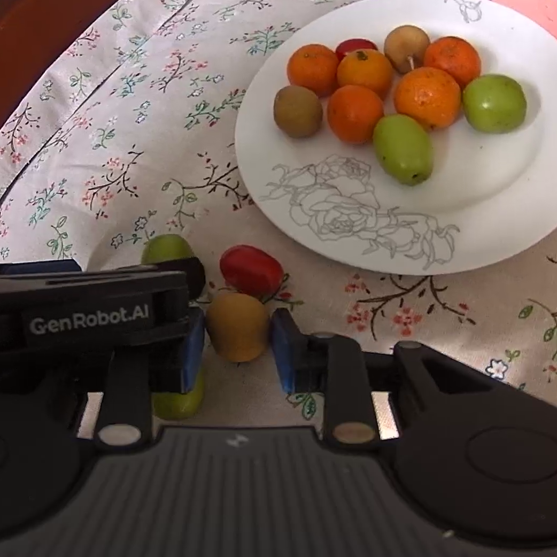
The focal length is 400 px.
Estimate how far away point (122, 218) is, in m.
0.248
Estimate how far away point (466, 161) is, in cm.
16.4
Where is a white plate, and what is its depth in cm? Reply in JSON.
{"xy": [495, 194], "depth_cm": 14.8}
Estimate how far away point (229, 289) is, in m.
0.189
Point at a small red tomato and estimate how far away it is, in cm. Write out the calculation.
Position in the image: (248, 269)
Edge pixels: (222, 256), (280, 285)
Size in the image = √((280 - 222)² + (285 - 256)²) = 65 px
True size ≈ 2.9 cm
Distance = focal length × true size / size in the image = 400 × 2.9 / 65 = 17.8 cm
